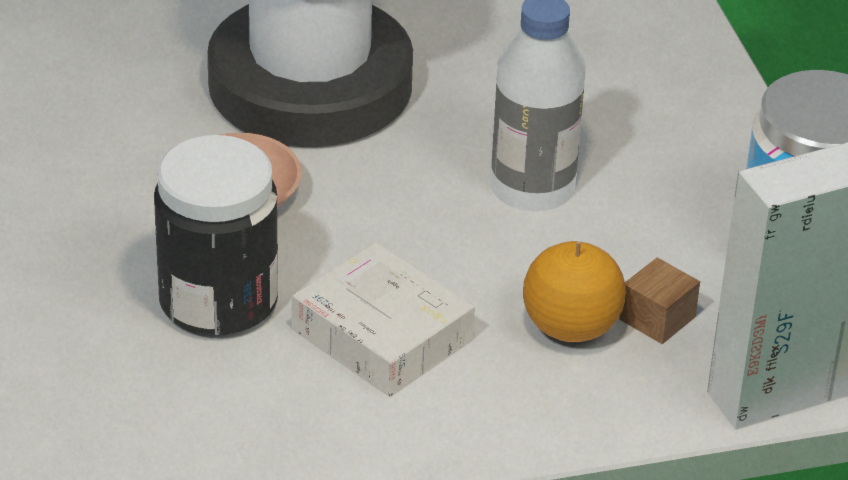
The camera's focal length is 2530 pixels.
Could you estimate how far the jar at (216, 235) is from the camera in feet?

5

Estimate the camera's range to the bottle at (538, 110). Use feet.

5

Please report the distance between the lens and the box at (383, 318). Use feet.

5

The block at (660, 300) is how far from the camera in feet?

5

Quick one: depth of the spot at pixel (329, 89) in feet?

5

What distance is there between the spot at pixel (743, 396) and the jar at (216, 235) in feet?

1

Report the depth value at the spot at pixel (704, 370). Use feet.

5

